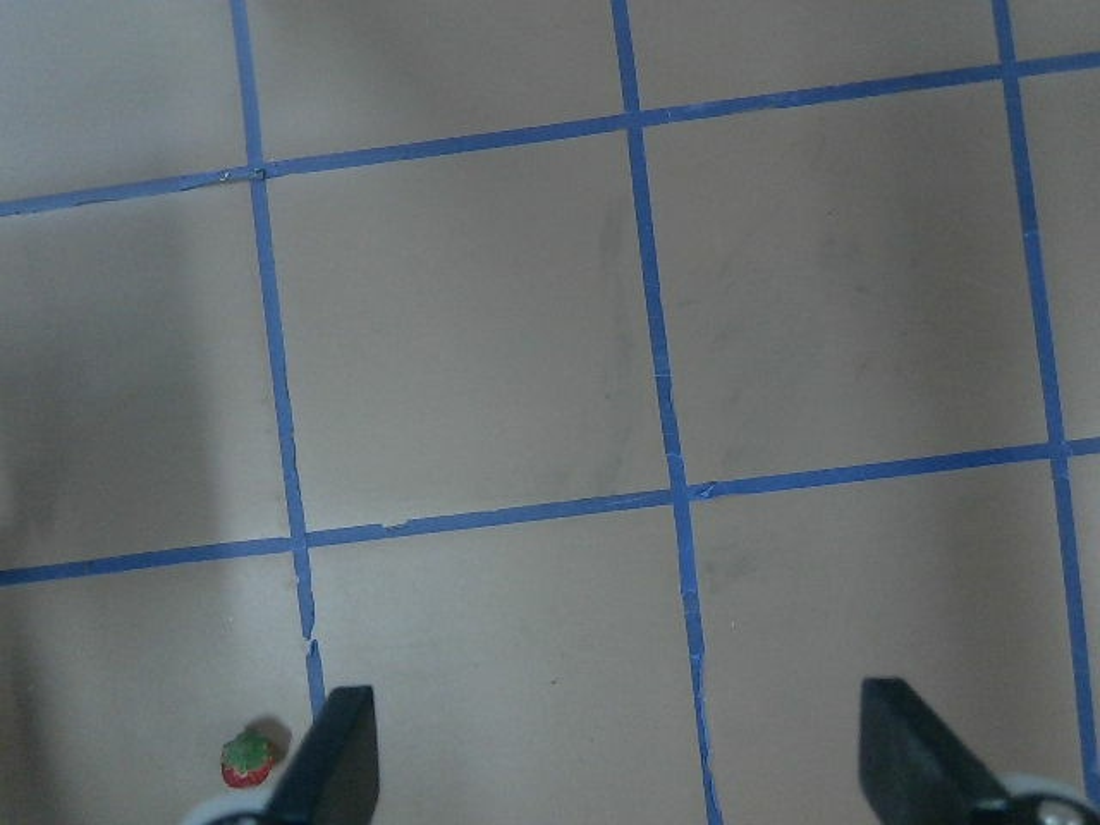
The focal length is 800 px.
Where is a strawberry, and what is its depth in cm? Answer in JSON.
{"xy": [250, 757], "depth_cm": 48.4}
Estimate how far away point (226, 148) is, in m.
0.508
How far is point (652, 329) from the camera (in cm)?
50.1
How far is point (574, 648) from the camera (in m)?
0.504
